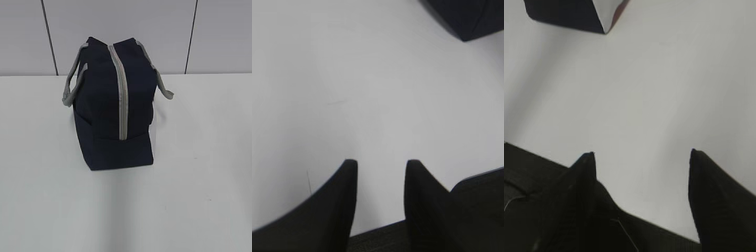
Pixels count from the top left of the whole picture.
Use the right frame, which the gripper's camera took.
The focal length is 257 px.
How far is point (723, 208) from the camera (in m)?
0.078
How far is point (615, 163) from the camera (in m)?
0.362
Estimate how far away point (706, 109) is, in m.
0.376
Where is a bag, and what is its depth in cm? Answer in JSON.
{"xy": [569, 13], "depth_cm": 39.0}
